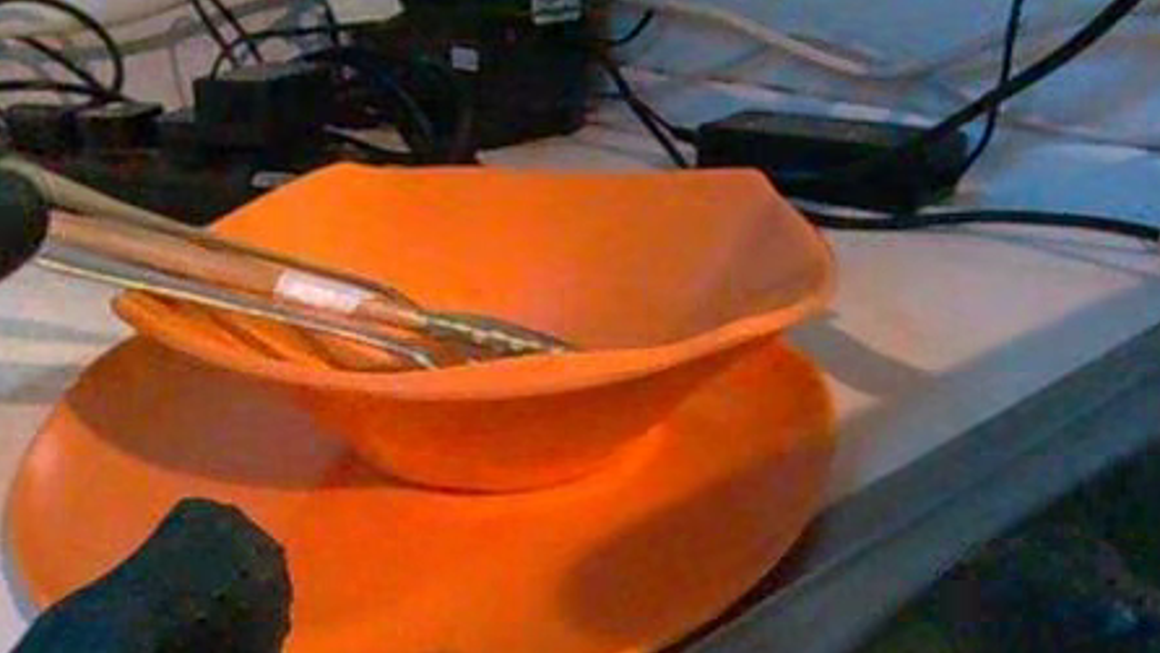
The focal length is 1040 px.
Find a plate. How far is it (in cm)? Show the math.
Pixel: (446, 607)
Opposite edges: (8, 531), (796, 538)
Apparent span = sqrt((796 - 8)**2 + (538 - 531)**2) = 788 px
Actual span ~ 19.3 cm
Depth = focal length * actual span / apparent span = 1040 * 19.3 / 788 = 25.5 cm
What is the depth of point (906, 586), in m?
0.261
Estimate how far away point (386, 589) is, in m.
0.253
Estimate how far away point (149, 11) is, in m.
0.698
